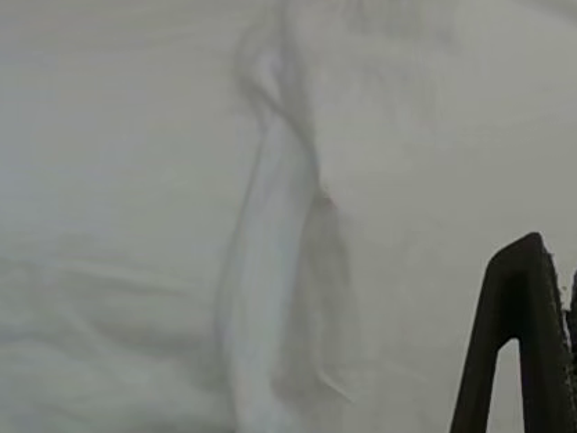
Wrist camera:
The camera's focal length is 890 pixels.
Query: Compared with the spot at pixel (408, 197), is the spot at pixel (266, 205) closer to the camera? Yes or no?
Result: no
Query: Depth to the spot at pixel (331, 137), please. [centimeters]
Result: 38.8 centimetres
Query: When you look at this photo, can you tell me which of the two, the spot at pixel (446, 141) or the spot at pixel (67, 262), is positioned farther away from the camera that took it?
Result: the spot at pixel (67, 262)
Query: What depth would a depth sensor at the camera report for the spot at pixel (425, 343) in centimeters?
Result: 35.1 centimetres
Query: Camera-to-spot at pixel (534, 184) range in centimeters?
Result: 36.1 centimetres
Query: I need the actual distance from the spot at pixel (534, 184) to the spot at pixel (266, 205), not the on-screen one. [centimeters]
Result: 13.0 centimetres
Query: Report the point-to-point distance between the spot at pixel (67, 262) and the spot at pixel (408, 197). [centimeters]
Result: 17.8 centimetres
